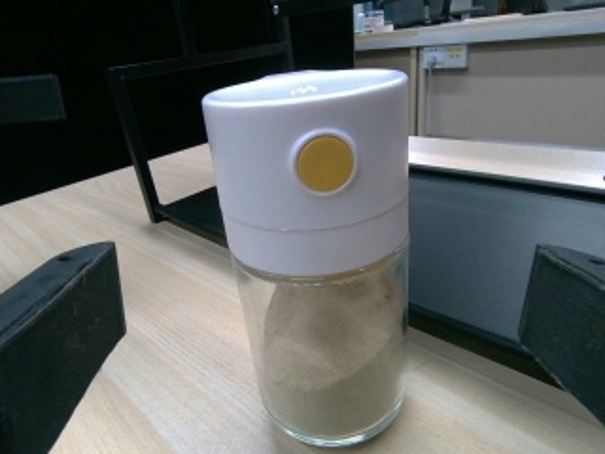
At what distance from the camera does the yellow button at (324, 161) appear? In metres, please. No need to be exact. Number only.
0.11
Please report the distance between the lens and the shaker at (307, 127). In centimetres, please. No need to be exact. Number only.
11
